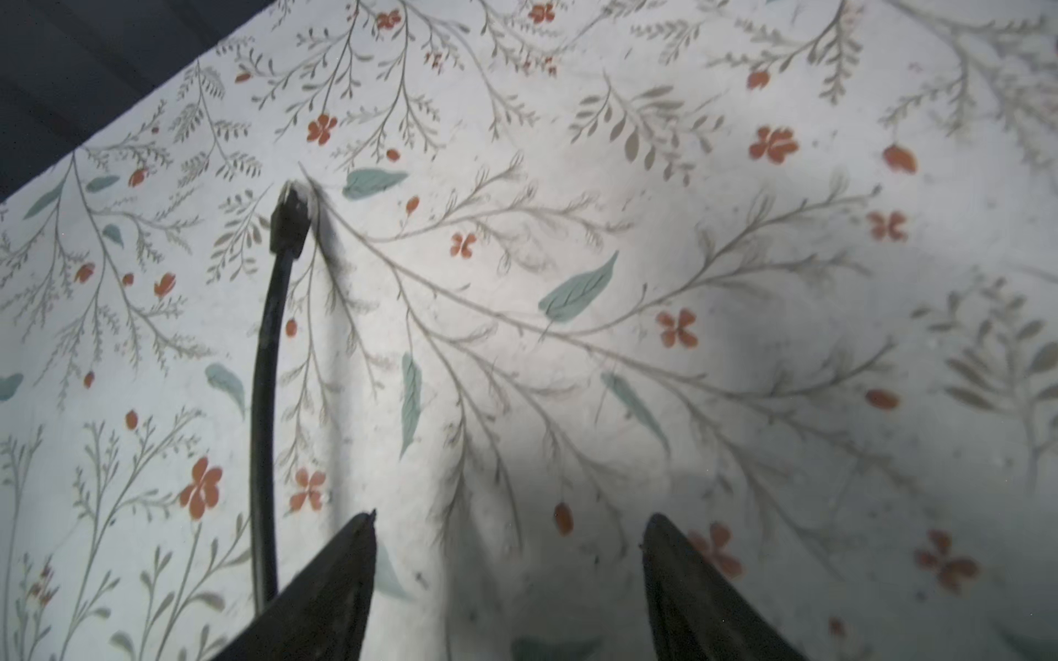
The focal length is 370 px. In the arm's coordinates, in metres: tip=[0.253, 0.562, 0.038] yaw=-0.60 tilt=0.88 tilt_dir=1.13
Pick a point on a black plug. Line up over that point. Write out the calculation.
Black plug: at (291, 221)
Going straight down, the gripper lands at: (521, 525)
Offset right in the image ~ -0.091 m
Offset up in the image ~ 0.108 m
Image right, in the arm's axes = (cos(yaw), sin(yaw)) = (cos(-0.60), sin(-0.60)) = (0.825, -0.565)
Image up, in the arm's axes = (-sin(yaw), cos(yaw)) = (0.565, 0.825)
Move = offset right * image right + offset up * image up = -0.091 * (0.825, -0.565) + 0.108 * (0.565, 0.825) = (-0.014, 0.141) m
Goal = tip + move = (0.253, 0.562) + (-0.014, 0.141) = (0.239, 0.703) m
Distance to move = sqrt((-0.014)**2 + 0.141**2) = 0.142 m
Lined up before the move (within 0.02 m)? 0.142 >= 0.02, so no
